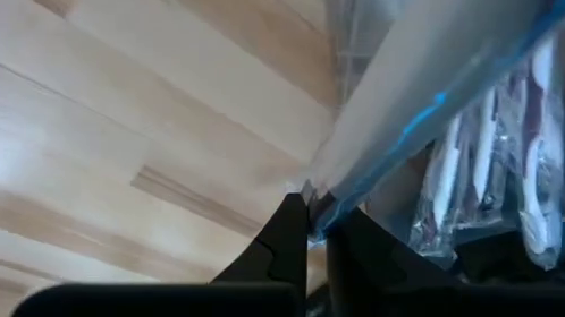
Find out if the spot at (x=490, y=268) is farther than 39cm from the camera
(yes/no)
no
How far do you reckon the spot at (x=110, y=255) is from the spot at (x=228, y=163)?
Estimated: 14cm.
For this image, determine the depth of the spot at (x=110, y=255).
It's about 31cm away.
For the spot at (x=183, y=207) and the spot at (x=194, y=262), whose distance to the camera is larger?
I think the spot at (x=194, y=262).
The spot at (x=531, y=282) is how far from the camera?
Depth: 25cm.
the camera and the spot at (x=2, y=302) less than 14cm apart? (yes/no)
no
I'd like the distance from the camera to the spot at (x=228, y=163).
Depth: 26cm.
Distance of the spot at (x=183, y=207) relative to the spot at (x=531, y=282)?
Somewhere around 25cm.
